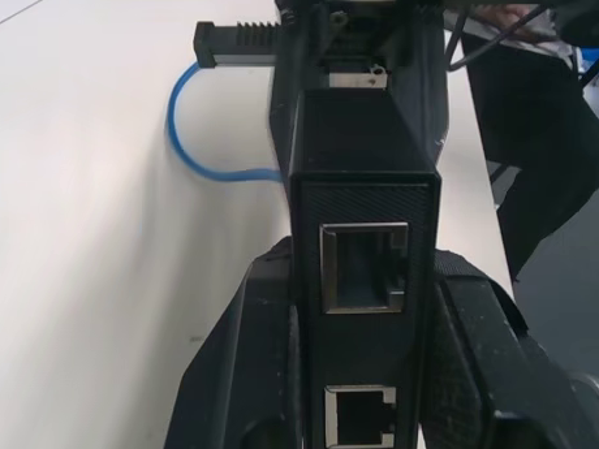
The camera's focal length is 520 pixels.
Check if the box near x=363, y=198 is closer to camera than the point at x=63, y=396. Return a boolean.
True
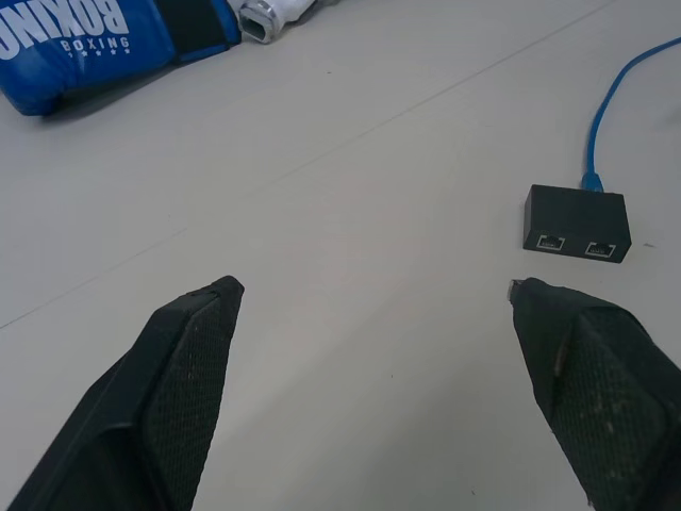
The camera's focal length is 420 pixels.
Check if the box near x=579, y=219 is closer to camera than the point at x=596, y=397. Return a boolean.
False
